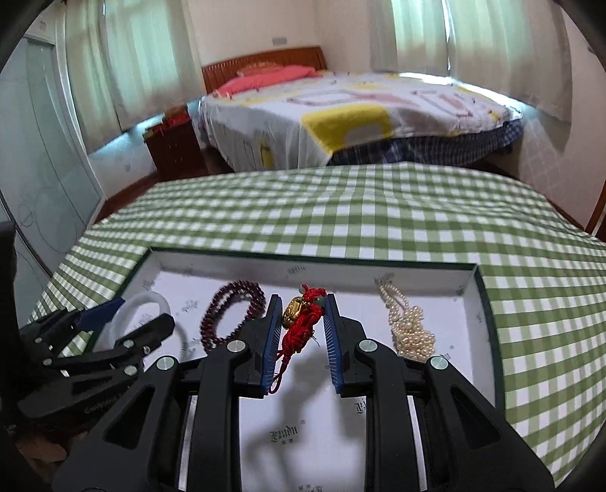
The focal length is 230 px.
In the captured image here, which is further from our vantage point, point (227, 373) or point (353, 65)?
point (353, 65)

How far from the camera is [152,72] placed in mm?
1381

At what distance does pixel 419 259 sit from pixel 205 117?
6.262ft

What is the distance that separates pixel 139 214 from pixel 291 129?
35.7 cm

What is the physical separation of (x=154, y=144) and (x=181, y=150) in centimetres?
26.0

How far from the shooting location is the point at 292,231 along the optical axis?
0.262 metres

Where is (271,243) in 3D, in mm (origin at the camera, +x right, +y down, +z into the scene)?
(-34, -1, 255)

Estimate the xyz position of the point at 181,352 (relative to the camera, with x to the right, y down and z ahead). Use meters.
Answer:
(-0.105, 0.094, 0.167)

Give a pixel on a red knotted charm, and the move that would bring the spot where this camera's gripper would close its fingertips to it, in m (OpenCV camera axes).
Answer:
(300, 323), offset (-0.002, 0.001, -0.022)

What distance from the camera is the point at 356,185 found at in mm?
337

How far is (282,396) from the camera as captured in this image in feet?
0.446

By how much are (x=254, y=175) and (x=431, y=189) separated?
0.314m

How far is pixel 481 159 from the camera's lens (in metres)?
0.775

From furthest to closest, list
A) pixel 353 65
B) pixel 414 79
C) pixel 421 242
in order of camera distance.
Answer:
pixel 353 65 > pixel 414 79 > pixel 421 242

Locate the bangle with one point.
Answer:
(145, 303)

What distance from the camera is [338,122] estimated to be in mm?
425

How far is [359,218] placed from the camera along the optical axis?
0.248m

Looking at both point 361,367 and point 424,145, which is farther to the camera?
point 424,145

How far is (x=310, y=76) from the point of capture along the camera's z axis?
171.6 cm
